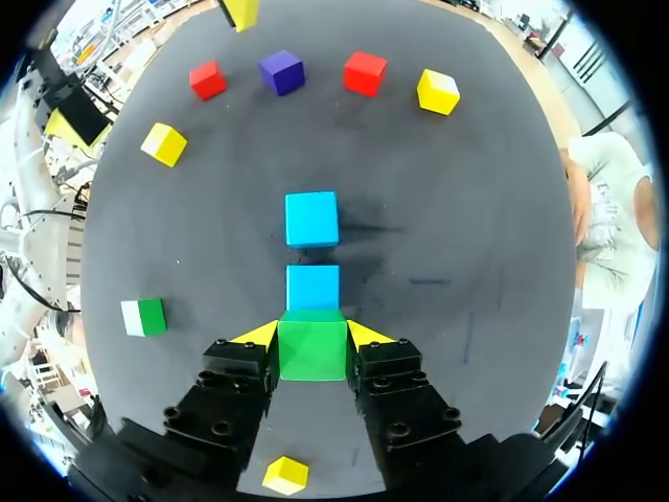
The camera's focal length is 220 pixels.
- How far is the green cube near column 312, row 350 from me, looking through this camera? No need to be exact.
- 0.09 m.
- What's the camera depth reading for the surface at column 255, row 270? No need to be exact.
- 0.15 m.
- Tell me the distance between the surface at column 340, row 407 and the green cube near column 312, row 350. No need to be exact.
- 0.10 m.
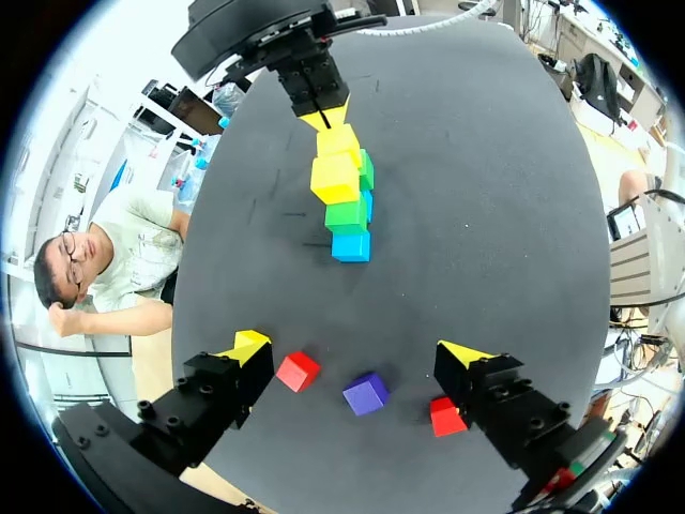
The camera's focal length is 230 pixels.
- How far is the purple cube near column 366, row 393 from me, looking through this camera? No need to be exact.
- 0.18 m.
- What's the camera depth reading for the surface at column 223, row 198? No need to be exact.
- 0.33 m.
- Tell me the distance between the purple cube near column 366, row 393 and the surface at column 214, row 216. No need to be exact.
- 0.35 m.
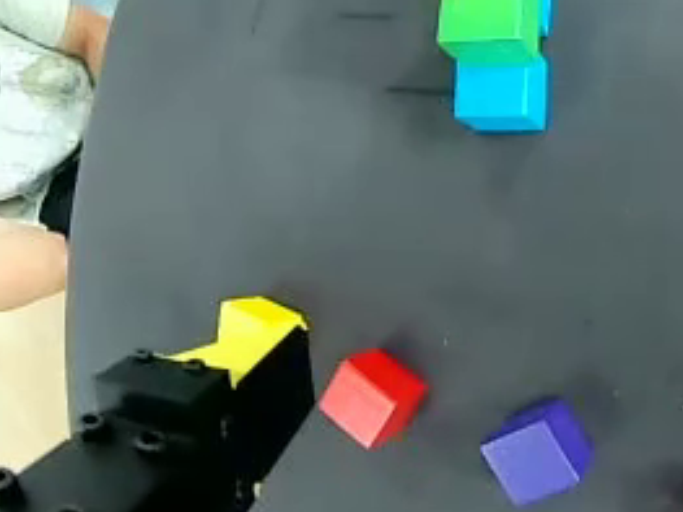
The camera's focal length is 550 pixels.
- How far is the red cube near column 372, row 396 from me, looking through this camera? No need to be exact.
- 0.23 m.
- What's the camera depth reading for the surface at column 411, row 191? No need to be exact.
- 0.24 m.
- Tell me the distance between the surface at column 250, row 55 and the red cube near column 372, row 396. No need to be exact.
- 0.20 m.
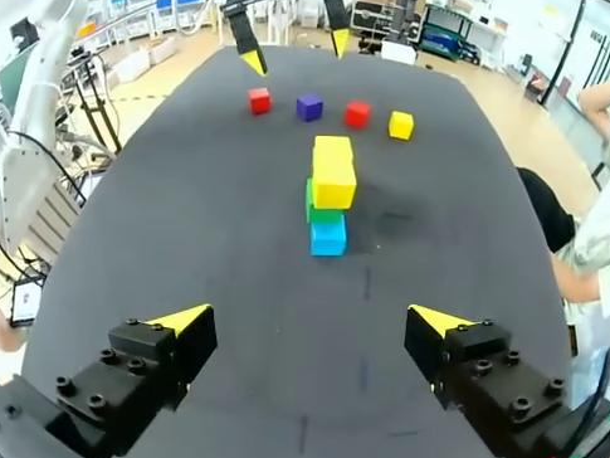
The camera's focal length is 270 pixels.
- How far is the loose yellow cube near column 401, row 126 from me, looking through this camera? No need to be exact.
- 0.36 m.
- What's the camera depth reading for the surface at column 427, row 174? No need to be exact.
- 0.33 m.
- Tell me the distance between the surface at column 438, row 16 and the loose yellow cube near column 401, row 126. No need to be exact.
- 3.67 m.
